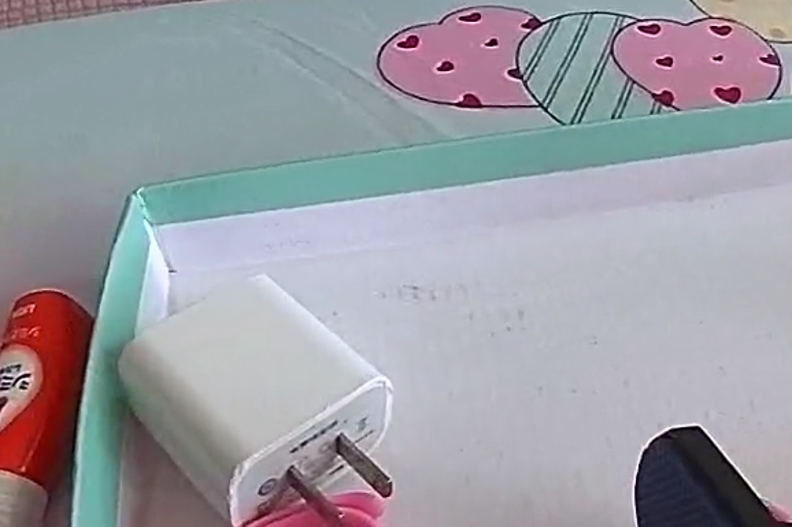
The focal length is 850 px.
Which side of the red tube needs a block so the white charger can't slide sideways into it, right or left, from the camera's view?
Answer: Right
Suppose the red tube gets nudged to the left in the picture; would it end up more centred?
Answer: No
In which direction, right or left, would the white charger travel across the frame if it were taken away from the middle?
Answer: Left
